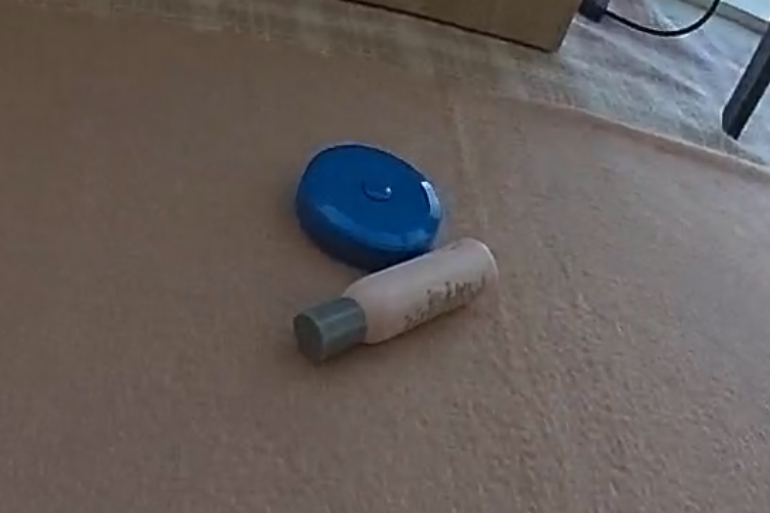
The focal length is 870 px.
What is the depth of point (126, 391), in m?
0.24
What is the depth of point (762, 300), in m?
0.35
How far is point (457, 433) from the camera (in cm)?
26.0
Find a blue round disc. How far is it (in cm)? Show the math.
Location: (371, 213)
Endpoints: (302, 174), (434, 241)
Span in pixels = √((434 - 302)² + (241 - 174)²) = 148 px
True span ≈ 4.9 cm
Distance from the camera = focal length × true span / span in pixels = 870 × 4.9 / 148 = 28.8 cm
